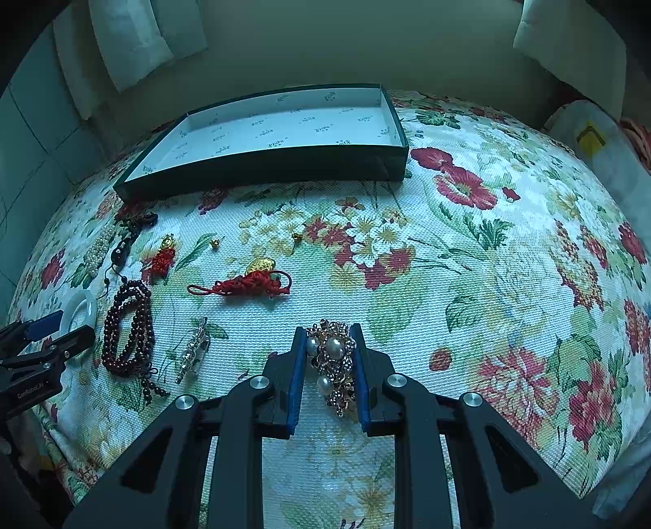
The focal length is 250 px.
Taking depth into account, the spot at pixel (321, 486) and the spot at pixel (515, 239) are 21.6 cm apart.
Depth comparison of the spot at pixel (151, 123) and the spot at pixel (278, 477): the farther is the spot at pixel (151, 123).
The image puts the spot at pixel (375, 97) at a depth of 29.8 cm.
